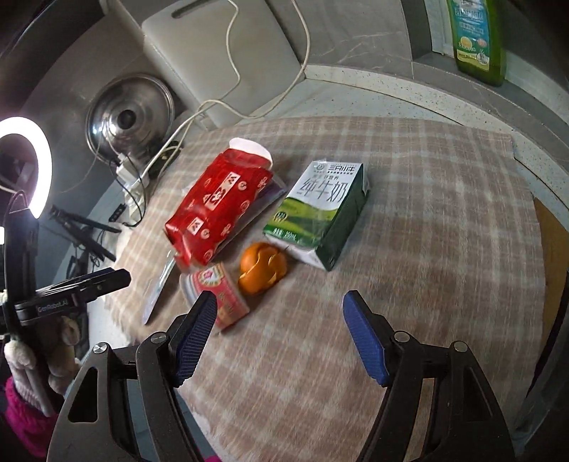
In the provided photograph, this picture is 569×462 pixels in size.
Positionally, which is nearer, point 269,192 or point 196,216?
point 196,216

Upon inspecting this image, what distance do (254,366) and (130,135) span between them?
677 millimetres

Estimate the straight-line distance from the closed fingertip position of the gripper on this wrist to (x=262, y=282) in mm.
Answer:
67

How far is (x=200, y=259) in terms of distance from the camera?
0.231 metres

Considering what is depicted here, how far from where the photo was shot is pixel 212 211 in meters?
0.240

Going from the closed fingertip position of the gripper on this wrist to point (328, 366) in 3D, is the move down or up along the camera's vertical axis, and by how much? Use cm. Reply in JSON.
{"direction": "down", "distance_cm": 7.0}

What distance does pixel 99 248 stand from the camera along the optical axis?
1.218 feet

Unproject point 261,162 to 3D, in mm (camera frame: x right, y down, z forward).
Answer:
(-23, -90, 255)

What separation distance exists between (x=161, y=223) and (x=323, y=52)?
513mm

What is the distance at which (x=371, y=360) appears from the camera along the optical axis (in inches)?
2.75

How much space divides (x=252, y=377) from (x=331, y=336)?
0.082 meters

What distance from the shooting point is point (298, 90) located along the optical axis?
1.472 feet

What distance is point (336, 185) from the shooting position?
0.199 metres

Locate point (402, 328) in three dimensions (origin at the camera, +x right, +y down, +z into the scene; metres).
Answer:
(0.097, 0.074, 0.145)

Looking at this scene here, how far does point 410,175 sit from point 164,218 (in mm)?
402

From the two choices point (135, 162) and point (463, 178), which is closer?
point (463, 178)

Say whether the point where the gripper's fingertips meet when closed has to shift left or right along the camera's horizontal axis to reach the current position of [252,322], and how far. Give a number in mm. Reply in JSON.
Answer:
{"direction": "left", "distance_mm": 28}

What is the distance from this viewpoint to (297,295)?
19.7 cm

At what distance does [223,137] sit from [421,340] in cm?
48.2

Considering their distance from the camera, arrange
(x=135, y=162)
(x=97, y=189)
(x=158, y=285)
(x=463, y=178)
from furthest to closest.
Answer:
(x=97, y=189) > (x=135, y=162) > (x=158, y=285) > (x=463, y=178)

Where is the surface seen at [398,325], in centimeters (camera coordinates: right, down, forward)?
(9.5, 7.2, 14.7)

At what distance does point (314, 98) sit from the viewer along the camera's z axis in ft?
1.320

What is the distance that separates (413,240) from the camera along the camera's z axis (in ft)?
0.577

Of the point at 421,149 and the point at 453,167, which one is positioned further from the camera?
the point at 421,149

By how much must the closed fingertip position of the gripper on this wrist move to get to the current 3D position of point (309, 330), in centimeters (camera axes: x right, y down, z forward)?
(2.4, 4.5, 4.6)

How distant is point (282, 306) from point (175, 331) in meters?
0.132

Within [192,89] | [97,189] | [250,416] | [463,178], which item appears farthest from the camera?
[97,189]
